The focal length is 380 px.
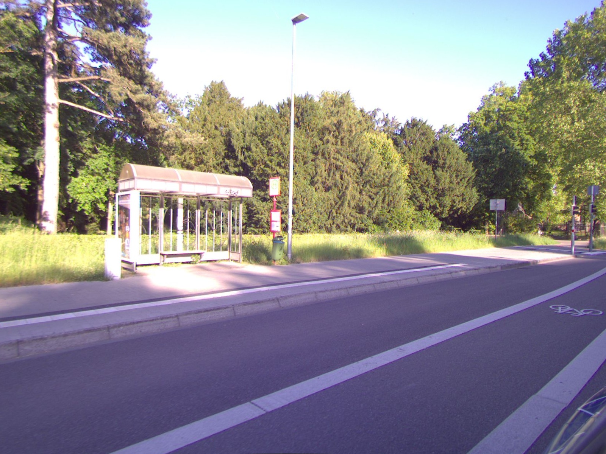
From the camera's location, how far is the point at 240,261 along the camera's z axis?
13237 mm

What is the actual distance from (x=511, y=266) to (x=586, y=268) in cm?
248

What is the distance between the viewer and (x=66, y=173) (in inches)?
1511

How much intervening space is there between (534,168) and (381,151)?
38.5m

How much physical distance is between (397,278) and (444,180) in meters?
40.7

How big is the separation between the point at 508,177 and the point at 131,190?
59132 millimetres

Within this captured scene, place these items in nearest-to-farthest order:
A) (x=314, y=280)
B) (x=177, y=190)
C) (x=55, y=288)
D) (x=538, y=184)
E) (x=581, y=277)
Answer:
(x=55, y=288), (x=314, y=280), (x=177, y=190), (x=581, y=277), (x=538, y=184)

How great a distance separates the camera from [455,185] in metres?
47.4

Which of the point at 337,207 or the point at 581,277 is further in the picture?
the point at 337,207

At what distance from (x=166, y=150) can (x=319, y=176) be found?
16.3 m

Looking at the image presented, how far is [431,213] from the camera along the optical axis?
47952 millimetres

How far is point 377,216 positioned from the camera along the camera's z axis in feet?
141

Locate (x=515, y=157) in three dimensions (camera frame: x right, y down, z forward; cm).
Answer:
(3143, -989, 5689)

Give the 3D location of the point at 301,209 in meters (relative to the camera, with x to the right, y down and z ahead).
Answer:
(-0.13, -1.67, 36.58)

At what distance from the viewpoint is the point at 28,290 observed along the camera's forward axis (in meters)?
7.23

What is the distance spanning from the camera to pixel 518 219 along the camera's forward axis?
154ft

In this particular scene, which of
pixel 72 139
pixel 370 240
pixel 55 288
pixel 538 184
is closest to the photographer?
pixel 55 288

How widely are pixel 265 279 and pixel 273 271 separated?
144 centimetres

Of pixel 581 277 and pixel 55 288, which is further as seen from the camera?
pixel 581 277

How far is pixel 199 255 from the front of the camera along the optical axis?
1257cm

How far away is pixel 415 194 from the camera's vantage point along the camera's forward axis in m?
48.1

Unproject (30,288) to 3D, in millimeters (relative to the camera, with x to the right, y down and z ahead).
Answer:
(-5596, 1212, 7502)

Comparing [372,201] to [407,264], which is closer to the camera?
[407,264]
